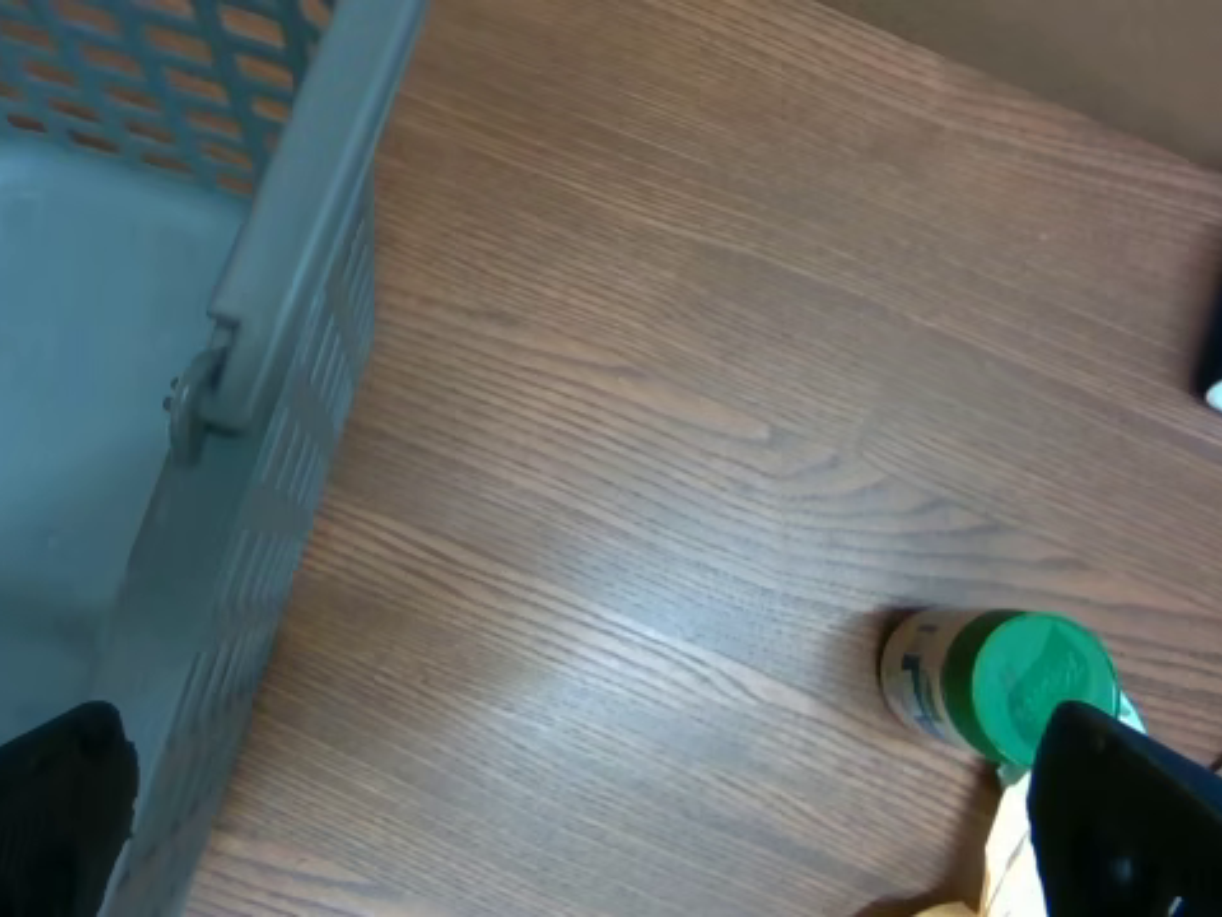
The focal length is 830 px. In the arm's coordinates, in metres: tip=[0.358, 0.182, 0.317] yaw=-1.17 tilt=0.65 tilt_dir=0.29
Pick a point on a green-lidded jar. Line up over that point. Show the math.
Green-lidded jar: pixel (981, 671)
Spot straight below the gripper: (482, 648)
Error right in the image: about 0.175 m
Error up in the image: about -0.002 m
Image right, in the arm's axes = (cos(yaw), sin(yaw)) = (cos(-1.17), sin(-1.17)) = (0.390, -0.921)
Image up, in the arm's axes = (-sin(yaw), cos(yaw)) = (0.921, 0.390)
Move = error right * image right + error up * image up = 0.175 * (0.390, -0.921) + (-0.002) * (0.921, 0.390) = (0.066, -0.162) m
Goal = tip + move = (0.358, 0.182) + (0.066, -0.162) = (0.424, 0.020) m
Length of the move = sqrt(0.066^2 + (-0.162)^2) = 0.175 m
Already lined up (within 0.02 m)? 0.175 >= 0.02, so no
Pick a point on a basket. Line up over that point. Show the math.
Basket: pixel (47, 301)
Spot straight below the gripper: (482, 648)
Error right in the image: about -0.223 m
Error up in the image: about 0.167 m
Image right, in the arm's axes = (cos(yaw), sin(yaw)) = (cos(-1.17), sin(-1.17)) = (0.390, -0.921)
Image up, in the arm's axes = (-sin(yaw), cos(yaw)) = (0.921, 0.390)
Move = error right * image right + error up * image up = -0.223 * (0.390, -0.921) + 0.167 * (0.921, 0.390) = (0.067, 0.271) m
Goal = tip + move = (0.358, 0.182) + (0.067, 0.271) = (0.425, 0.453) m
Length of the move = sqrt(0.067^2 + 0.271^2) = 0.279 m
Already lined up (within 0.02 m)? 0.279 >= 0.02, so no
